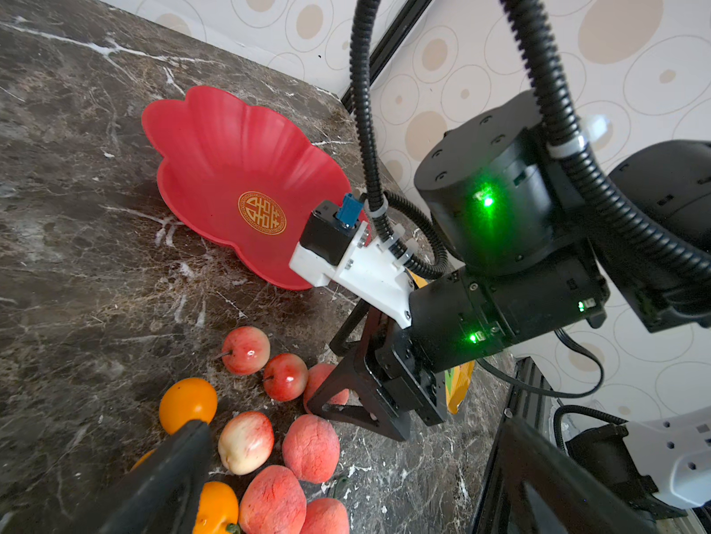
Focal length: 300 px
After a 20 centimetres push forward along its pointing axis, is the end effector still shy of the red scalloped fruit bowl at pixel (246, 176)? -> yes
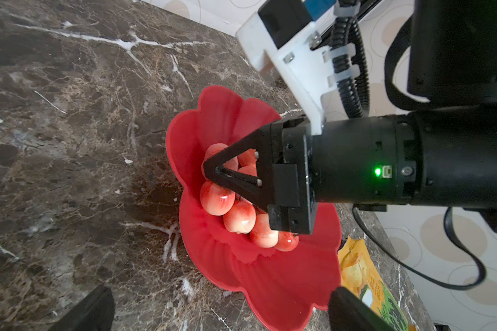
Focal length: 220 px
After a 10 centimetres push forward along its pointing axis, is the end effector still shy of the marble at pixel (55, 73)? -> yes
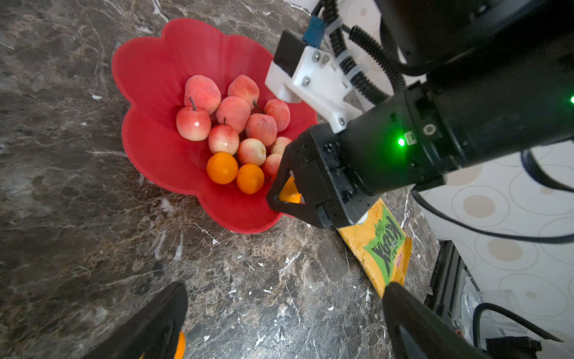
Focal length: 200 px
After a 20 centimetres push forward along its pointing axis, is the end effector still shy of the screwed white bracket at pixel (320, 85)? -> no
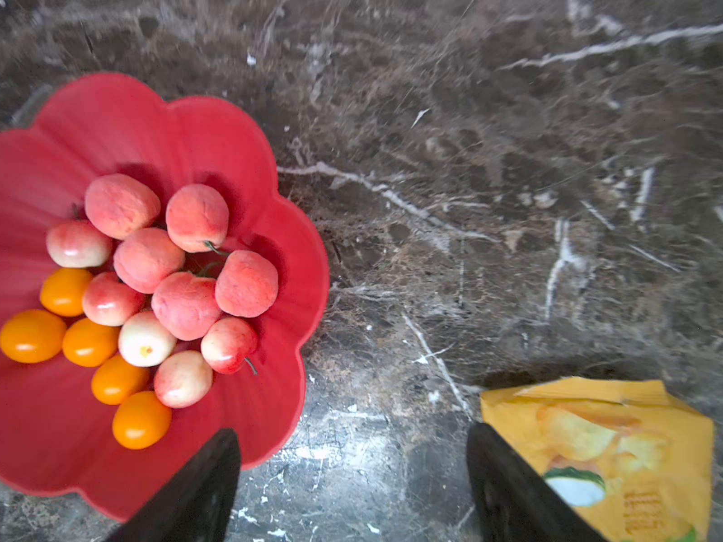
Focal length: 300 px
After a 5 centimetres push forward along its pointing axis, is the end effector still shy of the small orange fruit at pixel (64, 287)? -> yes
